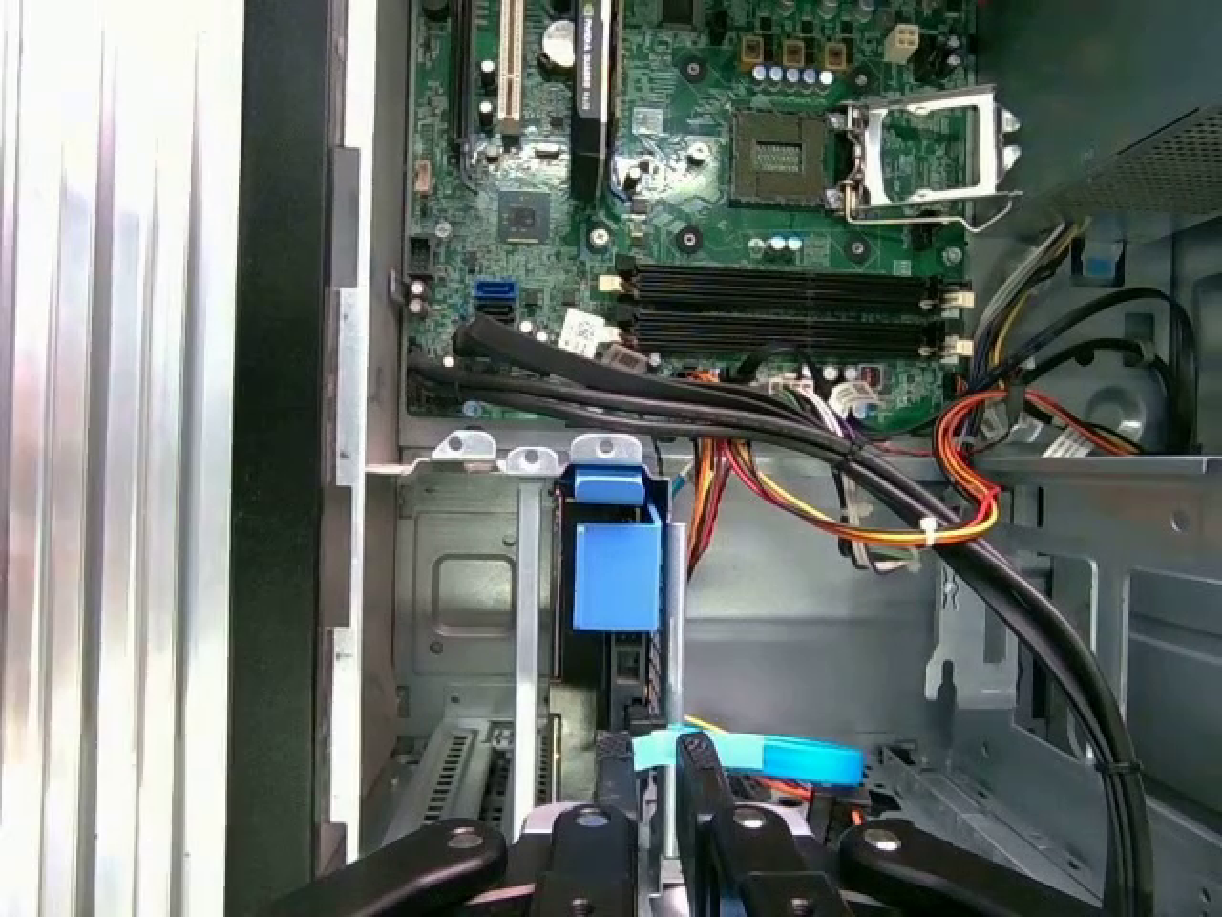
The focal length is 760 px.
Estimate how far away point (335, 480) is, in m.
0.167
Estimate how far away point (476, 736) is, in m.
0.313
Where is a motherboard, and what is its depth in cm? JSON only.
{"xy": [634, 170], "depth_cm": 31.7}
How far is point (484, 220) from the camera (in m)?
0.318
